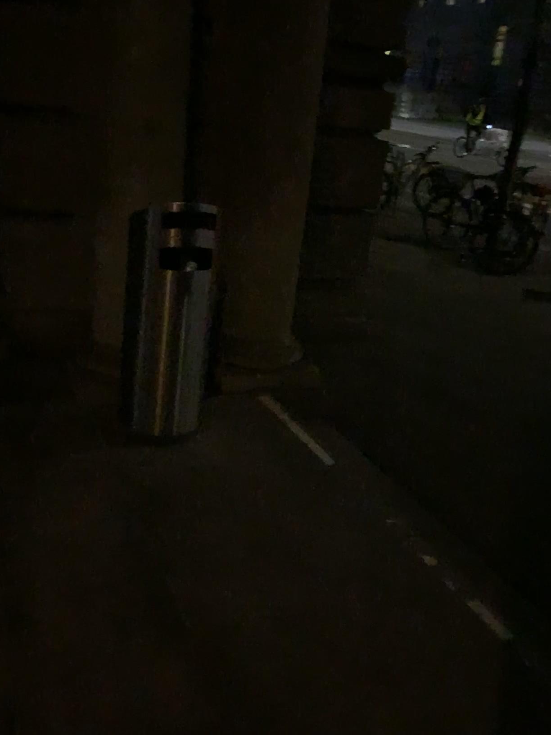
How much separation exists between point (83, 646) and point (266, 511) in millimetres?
914

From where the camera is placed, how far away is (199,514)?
2.65 metres

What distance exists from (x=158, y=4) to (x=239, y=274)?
132cm

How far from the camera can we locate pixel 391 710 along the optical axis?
193 cm

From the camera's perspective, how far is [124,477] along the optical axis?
9.25ft

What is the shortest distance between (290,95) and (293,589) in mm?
2181

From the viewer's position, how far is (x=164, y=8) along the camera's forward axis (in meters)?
2.88

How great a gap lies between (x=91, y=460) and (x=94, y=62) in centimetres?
185

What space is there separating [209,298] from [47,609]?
1.67 m

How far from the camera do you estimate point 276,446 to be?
127 inches

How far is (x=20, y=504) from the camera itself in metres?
2.56

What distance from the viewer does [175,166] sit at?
126 inches

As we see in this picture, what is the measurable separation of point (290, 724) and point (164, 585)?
1.98 feet

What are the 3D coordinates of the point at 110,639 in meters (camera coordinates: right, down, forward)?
(-0.46, 0.76, 2.02)

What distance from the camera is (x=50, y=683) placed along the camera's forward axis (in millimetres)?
1861

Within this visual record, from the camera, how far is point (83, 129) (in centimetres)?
356

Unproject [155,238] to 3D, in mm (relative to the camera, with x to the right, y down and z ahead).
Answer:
(-468, -504, 2752)

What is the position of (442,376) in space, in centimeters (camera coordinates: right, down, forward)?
(109, 6, 471)
